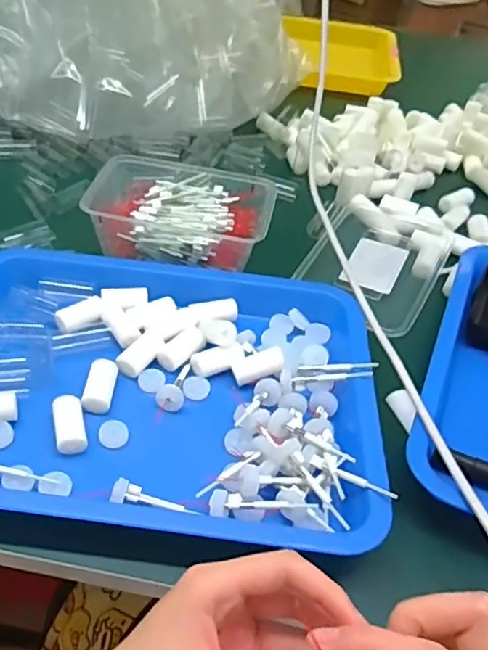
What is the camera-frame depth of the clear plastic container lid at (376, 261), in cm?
56.8
